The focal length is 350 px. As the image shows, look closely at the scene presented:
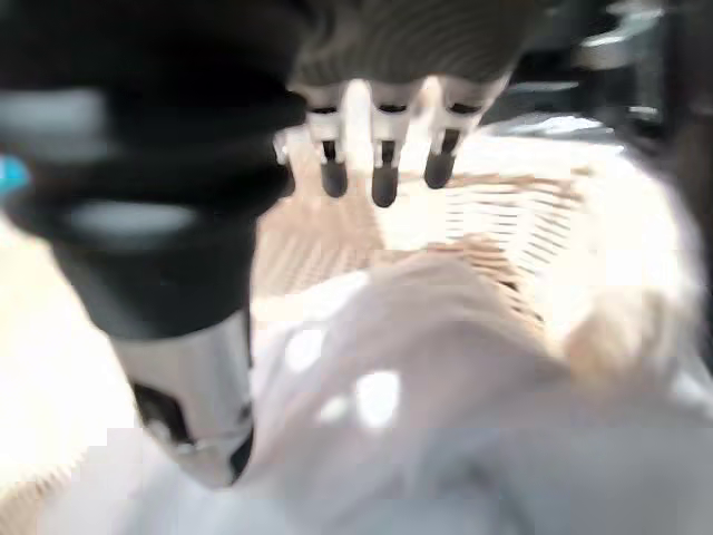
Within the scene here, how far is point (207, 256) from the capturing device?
0.211 feet

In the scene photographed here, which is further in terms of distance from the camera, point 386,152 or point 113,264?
point 386,152

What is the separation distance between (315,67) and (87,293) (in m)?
0.073

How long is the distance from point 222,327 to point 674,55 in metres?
0.282

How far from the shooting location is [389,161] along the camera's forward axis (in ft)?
0.542

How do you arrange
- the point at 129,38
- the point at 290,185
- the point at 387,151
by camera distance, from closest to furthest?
1. the point at 129,38
2. the point at 290,185
3. the point at 387,151

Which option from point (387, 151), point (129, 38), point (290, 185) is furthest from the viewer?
point (387, 151)

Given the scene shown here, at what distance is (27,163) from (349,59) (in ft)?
0.222

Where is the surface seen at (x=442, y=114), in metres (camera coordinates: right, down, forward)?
(0.043, -0.070, 0.146)

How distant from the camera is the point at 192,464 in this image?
3.61 inches

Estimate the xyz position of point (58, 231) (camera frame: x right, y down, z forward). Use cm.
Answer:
(-4.2, -0.8, 5.3)

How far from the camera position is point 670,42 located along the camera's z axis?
0.639 ft

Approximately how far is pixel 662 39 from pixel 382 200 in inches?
7.63

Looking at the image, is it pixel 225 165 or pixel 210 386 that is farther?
pixel 210 386

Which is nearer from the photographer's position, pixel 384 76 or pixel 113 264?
pixel 113 264

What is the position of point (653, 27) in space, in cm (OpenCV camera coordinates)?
(18.2, -14.9, 19.9)

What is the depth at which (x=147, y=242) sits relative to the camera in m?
0.057

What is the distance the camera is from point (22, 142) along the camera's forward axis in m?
0.046

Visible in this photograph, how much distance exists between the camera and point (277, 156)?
7.0cm

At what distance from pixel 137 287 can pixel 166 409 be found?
0.111 ft

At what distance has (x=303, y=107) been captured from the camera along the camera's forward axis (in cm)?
6.1

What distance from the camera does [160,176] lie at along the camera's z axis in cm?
5.2
